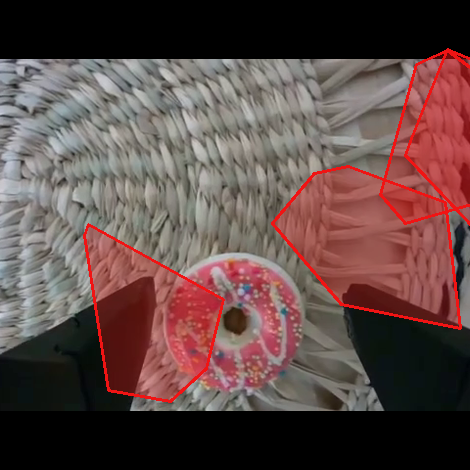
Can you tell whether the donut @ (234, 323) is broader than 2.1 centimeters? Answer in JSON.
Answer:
{"result": true}
